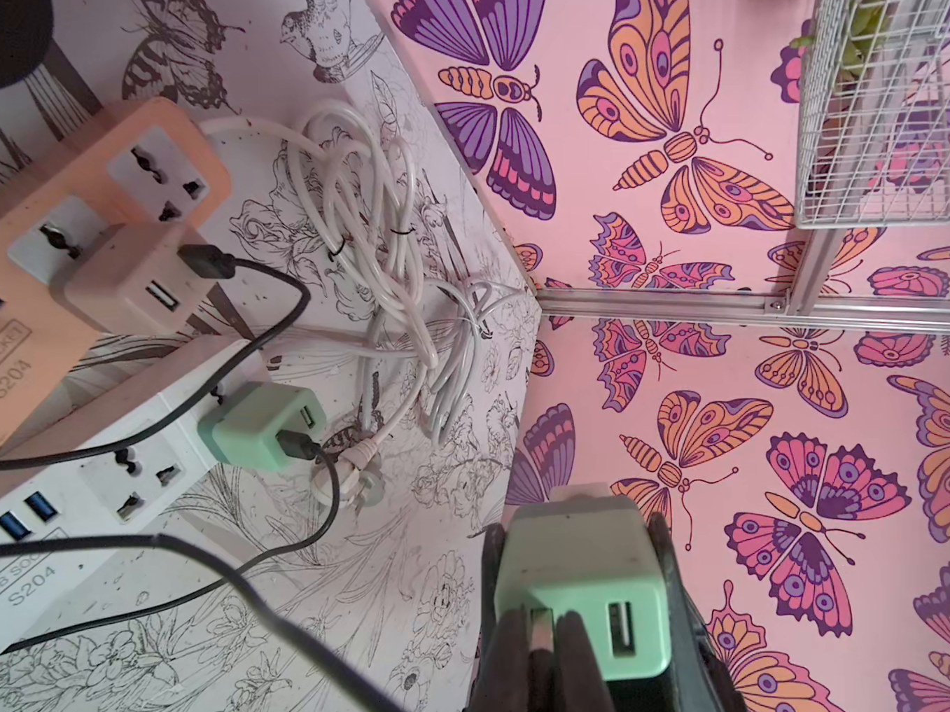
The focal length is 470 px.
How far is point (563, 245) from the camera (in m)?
0.704
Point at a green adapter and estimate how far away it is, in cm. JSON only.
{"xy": [576, 562], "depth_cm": 11.7}
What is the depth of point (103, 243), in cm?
19.1
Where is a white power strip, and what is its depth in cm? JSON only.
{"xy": [16, 591], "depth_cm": 18.4}
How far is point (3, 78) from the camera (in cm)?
15.2
